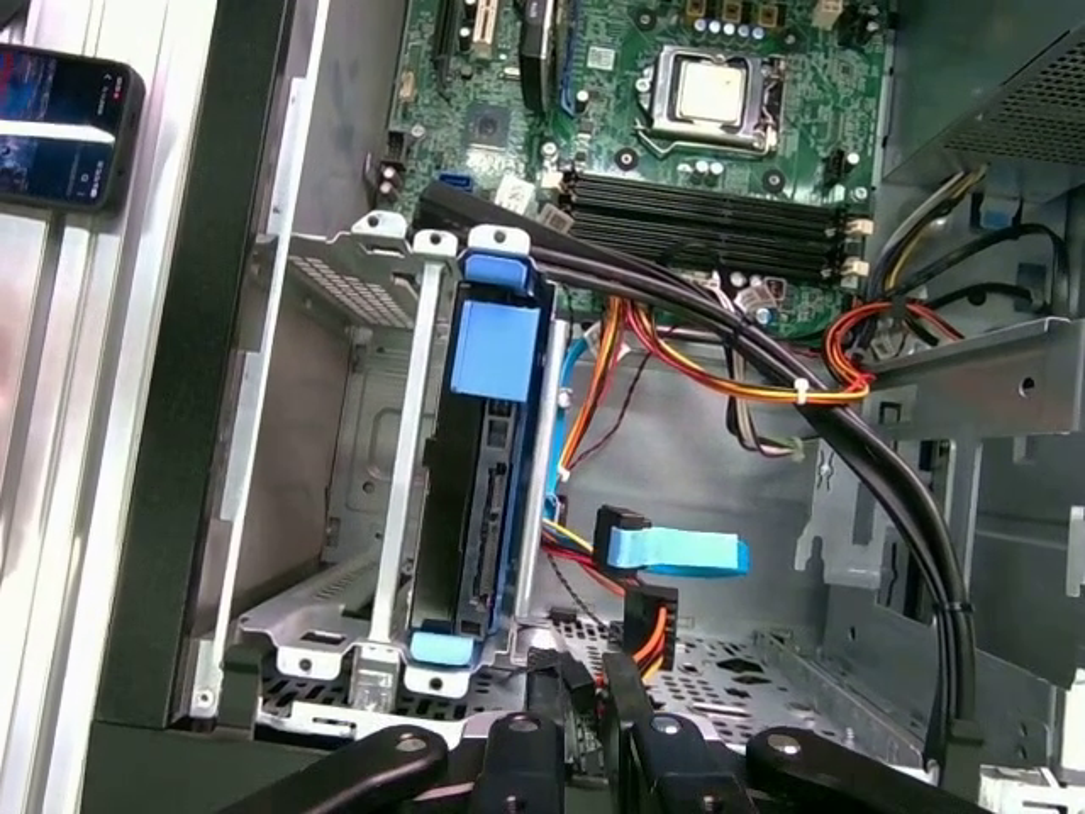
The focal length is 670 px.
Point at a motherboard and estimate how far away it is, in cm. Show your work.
Location: (695, 136)
Opposite edges: (393, 111), (877, 175)
Apparent size = sqrt((877 - 393)^2 + (175 - 111)^2) = 488 px
Real size ≈ 24.6 cm
Distance from the camera = focal length * real size / apparent size = 670 * 24.6 / 488 = 33.8 cm
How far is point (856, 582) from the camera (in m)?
0.281
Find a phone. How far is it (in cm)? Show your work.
Location: (70, 109)
Opposite edges: (50, 207), (74, 57)
Apparent size = sqrt((74 - 50)^2 + (207 - 57)^2) = 152 px
Real size ≈ 7.8 cm
Distance from the camera = focal length * real size / apparent size = 670 * 7.8 / 152 = 34.4 cm
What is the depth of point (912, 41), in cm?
33.2
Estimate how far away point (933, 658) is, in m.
0.237
